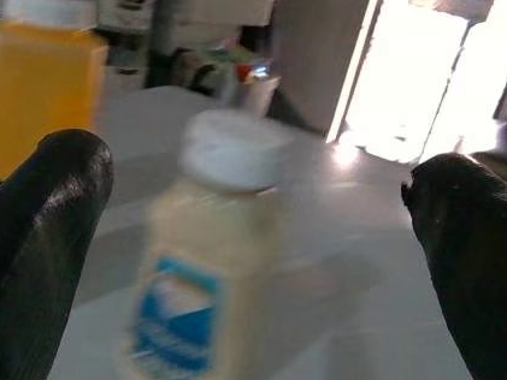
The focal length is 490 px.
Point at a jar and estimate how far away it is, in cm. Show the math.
Pixel: (205, 262)
Edge pixels: (148, 246), (271, 275)
Size in pixels = √((271 − 148)² + (275 − 246)²) = 126 px
Physical size ≈ 5.3 cm
Distance = focal length × physical size ÷ size in pixels = 490 × 5.3 ÷ 126 = 20.6 cm
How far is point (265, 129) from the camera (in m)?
0.20
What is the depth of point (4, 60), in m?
0.21
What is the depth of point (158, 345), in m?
0.21
